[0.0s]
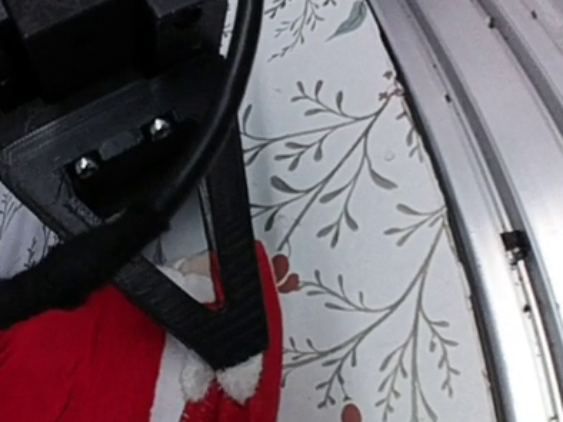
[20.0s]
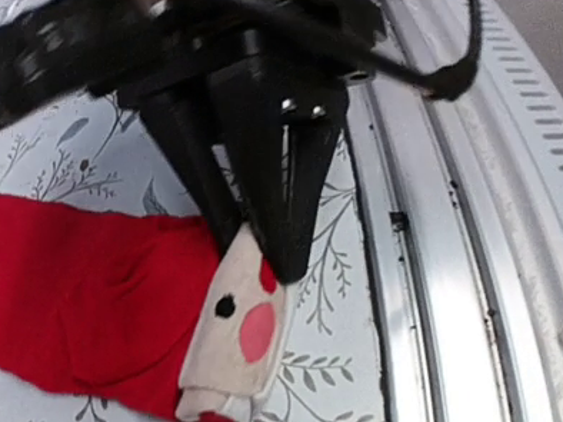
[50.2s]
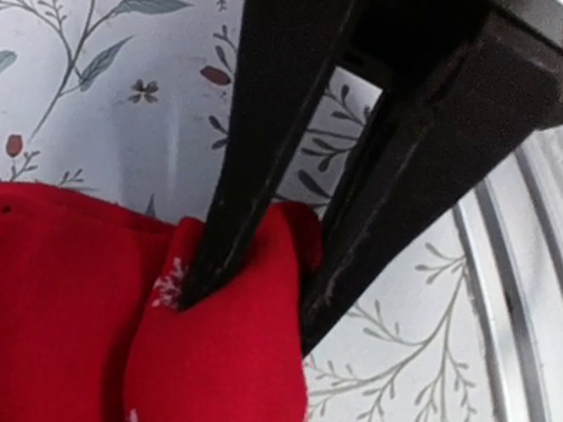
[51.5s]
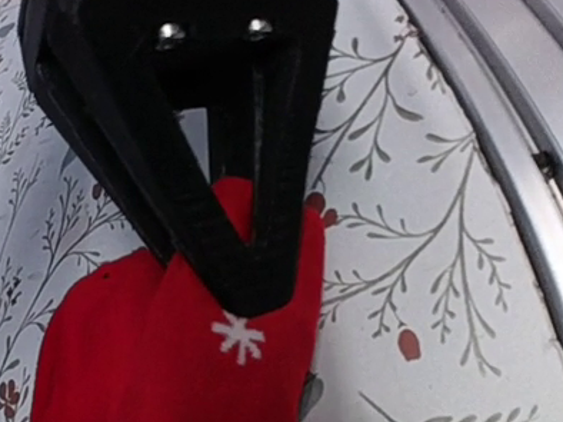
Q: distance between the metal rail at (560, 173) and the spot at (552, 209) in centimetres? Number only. 1.3
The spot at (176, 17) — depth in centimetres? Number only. 9.0
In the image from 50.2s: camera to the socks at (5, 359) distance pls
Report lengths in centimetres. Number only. 8.9
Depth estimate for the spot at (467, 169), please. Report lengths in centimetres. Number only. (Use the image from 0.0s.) 14.4
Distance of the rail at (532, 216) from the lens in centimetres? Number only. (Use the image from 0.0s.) 13.0
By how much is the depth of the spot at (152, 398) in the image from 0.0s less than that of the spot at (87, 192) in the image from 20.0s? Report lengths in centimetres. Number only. 10.9
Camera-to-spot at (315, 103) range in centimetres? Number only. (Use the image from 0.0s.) 18.0
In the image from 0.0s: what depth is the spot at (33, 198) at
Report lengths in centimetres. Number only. 10.5
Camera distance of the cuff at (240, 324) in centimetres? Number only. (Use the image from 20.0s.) 15.4
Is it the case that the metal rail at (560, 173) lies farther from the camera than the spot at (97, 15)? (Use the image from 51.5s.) Yes.
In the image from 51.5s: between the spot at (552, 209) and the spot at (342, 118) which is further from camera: spot at (342, 118)
